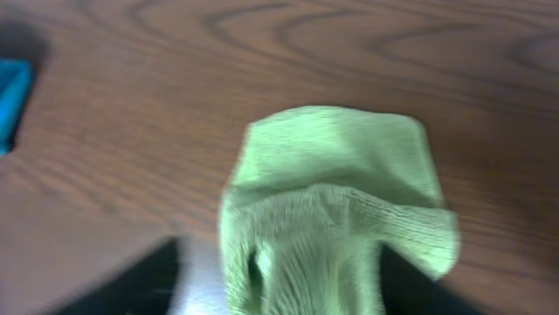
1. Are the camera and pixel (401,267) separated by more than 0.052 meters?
yes
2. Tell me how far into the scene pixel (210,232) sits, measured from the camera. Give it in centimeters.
27.8 centimeters
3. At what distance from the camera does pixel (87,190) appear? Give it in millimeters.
310 millimeters
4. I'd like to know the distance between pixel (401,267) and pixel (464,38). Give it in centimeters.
30.5 centimeters
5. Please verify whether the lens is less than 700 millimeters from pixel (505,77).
yes
